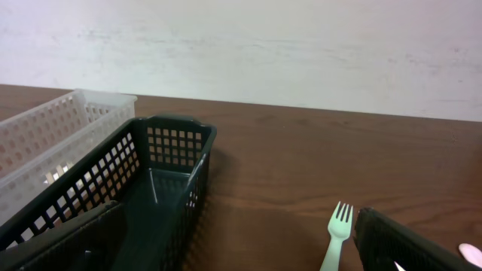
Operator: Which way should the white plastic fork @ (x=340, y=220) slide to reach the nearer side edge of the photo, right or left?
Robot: Right.
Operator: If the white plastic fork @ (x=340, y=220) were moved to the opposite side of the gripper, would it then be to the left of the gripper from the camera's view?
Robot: Yes.
